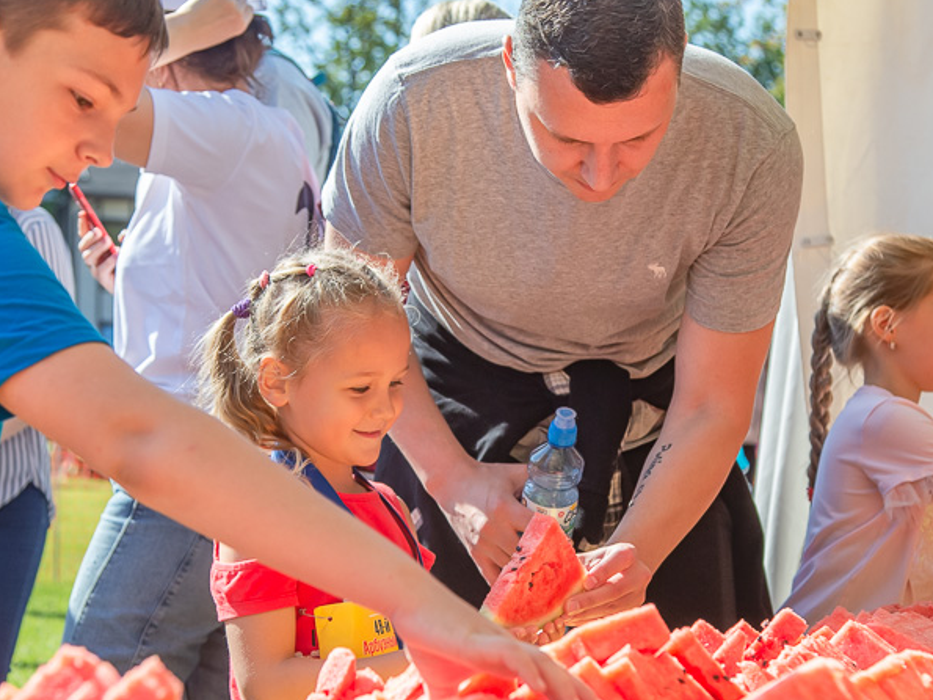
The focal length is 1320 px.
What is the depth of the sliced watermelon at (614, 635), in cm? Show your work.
Edge pixels: (551, 656), (664, 622)
Real size ≈ 19.7 cm
Size in the image = √((664 - 551)² + (656 - 622)²) = 118 px
Distance = focal length × real size / size in the image = 1320 × 19.7 / 118 = 220.4 cm
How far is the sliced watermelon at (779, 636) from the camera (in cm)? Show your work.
Edge pixels: (792, 609), (750, 660)
Real size ≈ 13.4 cm
Size in the image = √((792 - 750)² + (660 - 609)²) = 66 px
Distance = focal length × real size / size in the image = 1320 × 13.4 / 66 = 268.0 cm
